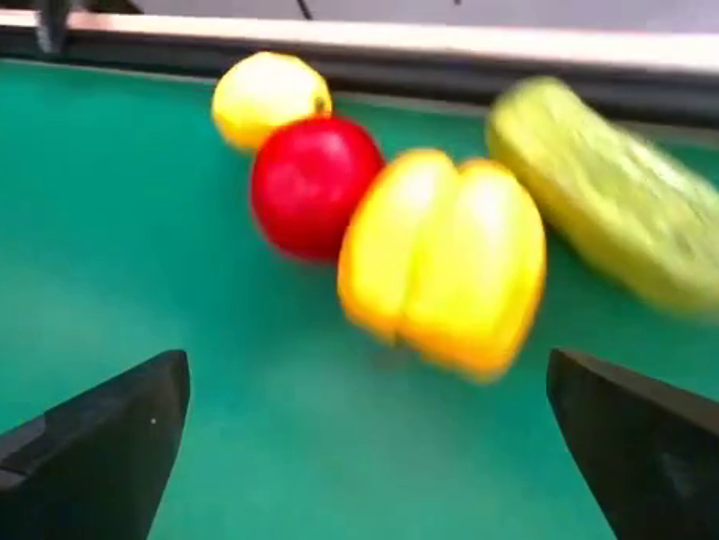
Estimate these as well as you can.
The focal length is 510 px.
Input: Given a 0.1 m finger opening, is the yellow pepper too wide?
Output: no
Input: So in this shot, is the yellow pepper right or left of the red apple?
Output: right
Input: On screen, must the red apple move down or up to reach the yellow pepper?
Output: down
